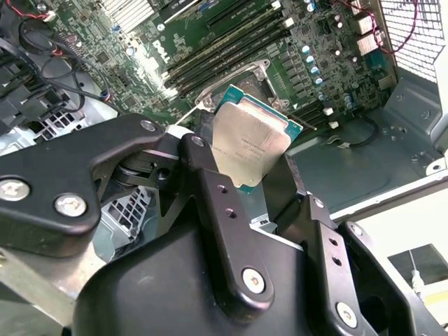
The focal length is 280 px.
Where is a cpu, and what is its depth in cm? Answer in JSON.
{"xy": [248, 143], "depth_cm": 14.9}
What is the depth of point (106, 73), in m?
0.333
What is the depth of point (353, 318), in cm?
6.7
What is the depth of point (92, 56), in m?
0.323
